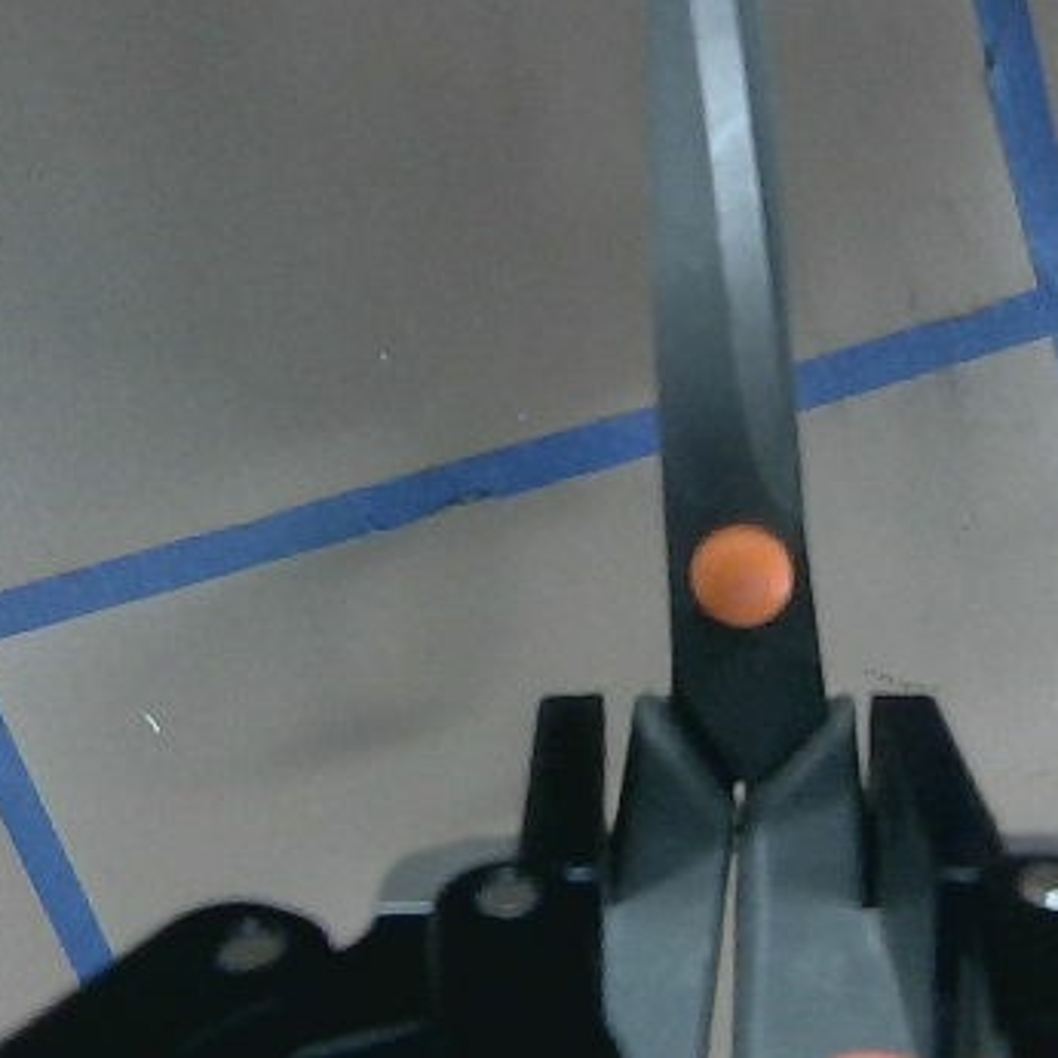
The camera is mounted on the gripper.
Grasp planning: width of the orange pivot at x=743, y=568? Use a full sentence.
The orange pivot at x=743, y=568 is approximately 1.0 centimetres in width.

